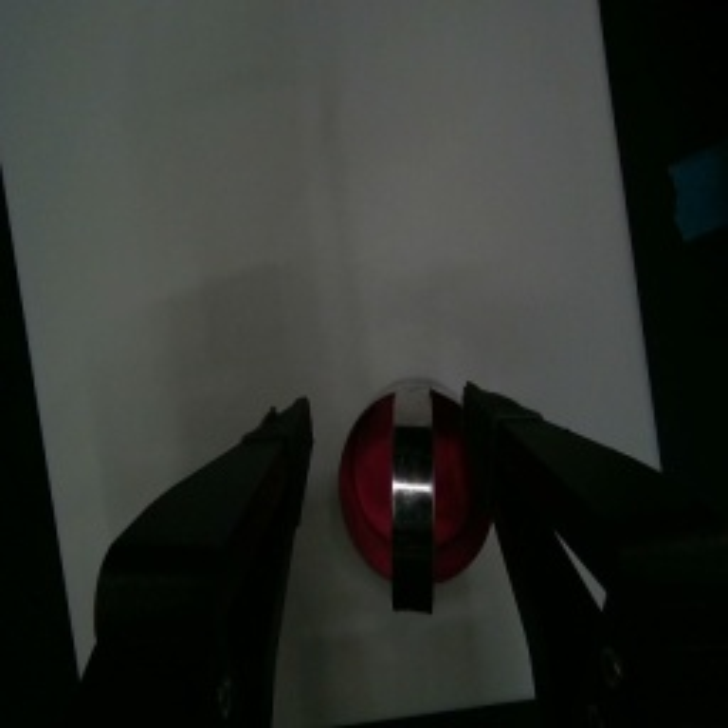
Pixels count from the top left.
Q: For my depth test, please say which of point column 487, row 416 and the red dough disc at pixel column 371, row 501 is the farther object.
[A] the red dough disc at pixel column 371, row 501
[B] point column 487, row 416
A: A
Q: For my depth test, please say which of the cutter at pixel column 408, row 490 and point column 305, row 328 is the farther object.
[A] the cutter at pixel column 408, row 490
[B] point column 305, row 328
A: B
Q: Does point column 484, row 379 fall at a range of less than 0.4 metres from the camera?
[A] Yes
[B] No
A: A
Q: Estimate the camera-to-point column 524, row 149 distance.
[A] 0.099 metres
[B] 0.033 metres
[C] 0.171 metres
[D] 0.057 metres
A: C
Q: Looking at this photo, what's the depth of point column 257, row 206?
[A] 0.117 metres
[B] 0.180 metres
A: B
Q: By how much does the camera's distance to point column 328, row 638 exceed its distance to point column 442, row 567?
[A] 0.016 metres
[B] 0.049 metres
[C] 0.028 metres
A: C
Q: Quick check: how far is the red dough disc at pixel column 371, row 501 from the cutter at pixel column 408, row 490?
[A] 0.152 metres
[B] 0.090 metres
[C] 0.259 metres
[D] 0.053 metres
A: D
